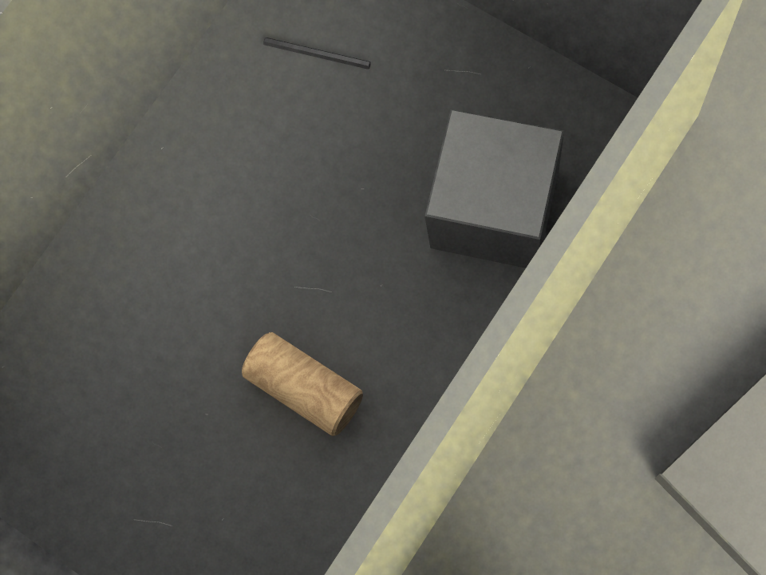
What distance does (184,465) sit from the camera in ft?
2.162

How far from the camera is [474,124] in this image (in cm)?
63.3

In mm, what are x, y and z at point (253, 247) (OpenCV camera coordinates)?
(-68, -21, 686)

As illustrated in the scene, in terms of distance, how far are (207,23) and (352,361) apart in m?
0.205

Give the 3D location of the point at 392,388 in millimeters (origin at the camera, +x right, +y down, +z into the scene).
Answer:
(5, 51, 660)

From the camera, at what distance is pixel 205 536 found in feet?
2.130

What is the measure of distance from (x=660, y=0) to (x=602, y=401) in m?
0.197

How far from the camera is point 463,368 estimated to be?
1.607ft

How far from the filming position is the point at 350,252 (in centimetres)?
68.0

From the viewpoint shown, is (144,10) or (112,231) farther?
(112,231)

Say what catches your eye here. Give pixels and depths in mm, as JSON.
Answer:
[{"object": "cylinder", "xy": [302, 383], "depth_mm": 637}]

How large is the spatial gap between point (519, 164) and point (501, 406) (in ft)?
0.379

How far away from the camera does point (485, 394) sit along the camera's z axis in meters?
0.525

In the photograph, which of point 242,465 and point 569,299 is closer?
point 569,299

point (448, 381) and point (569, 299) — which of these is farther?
point (448, 381)

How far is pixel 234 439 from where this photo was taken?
66.0 centimetres

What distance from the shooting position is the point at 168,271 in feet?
2.251

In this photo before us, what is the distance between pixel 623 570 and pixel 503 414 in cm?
9.4
